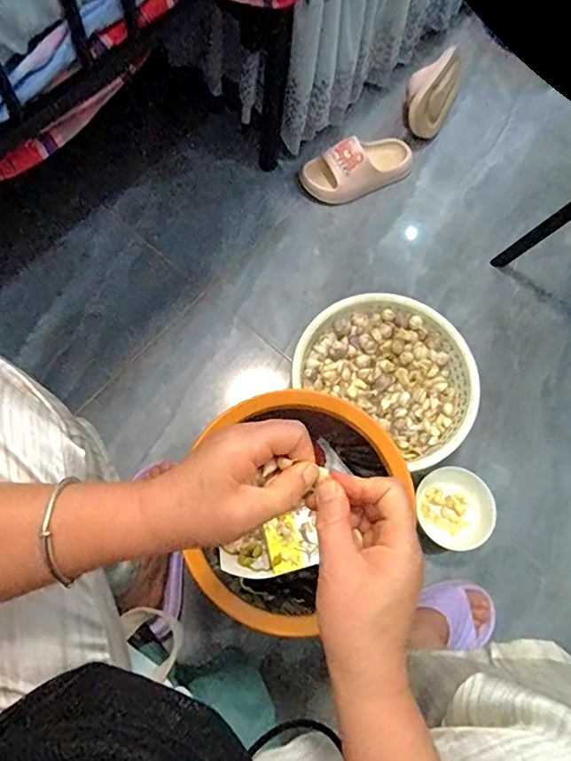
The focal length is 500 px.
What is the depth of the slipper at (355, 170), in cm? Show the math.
Opposite edges: (303, 189), (408, 144)
Physical span across the line of sight: about 22.6 cm
Span in pixels = sqrt((408 - 303)^2 + (189 - 144)^2) = 114 px
Depth = focal length * physical span / span in pixels = 500 * 22.6 / 114 = 99.1 cm
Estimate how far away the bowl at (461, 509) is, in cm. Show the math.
Opposite edges: (456, 466), (456, 552)
Physical span across the line of sight: about 13.6 cm
Span in pixels = 552 - 466 = 86 px
Depth = focal length * physical span / span in pixels = 500 * 13.6 / 86 = 79.1 cm
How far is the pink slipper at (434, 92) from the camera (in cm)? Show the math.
Opposite edges: (451, 46), (424, 140)
Physical span across the line of sight: about 20.7 cm
Span in pixels = sqrt((451 - 424)^2 + (140 - 46)^2) = 98 px
Depth = focal length * physical span / span in pixels = 500 * 20.7 / 98 = 105.6 cm
